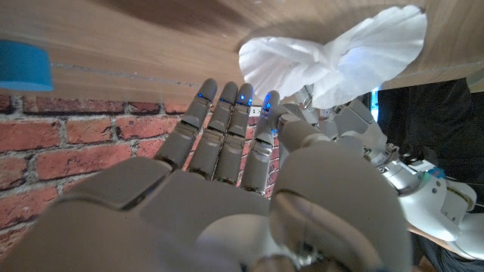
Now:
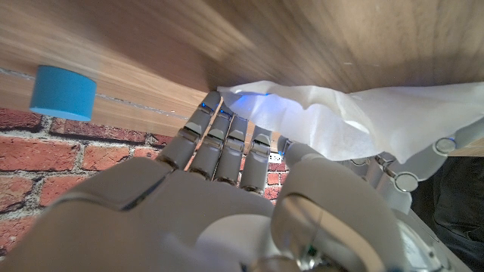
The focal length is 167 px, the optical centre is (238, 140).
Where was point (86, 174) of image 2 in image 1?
[74, 147]
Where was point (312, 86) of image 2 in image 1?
out of view
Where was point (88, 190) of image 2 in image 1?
on the gripper
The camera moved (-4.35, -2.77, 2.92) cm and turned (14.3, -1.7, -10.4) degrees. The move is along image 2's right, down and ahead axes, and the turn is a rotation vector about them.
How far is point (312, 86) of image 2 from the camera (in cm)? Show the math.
In image 1: out of view, so can't triangulate
Estimated depth ~ 12.1 cm
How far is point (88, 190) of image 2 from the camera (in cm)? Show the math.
In image 1: it moves with the camera, so can't triangulate
Estimated depth ~ 5.5 cm
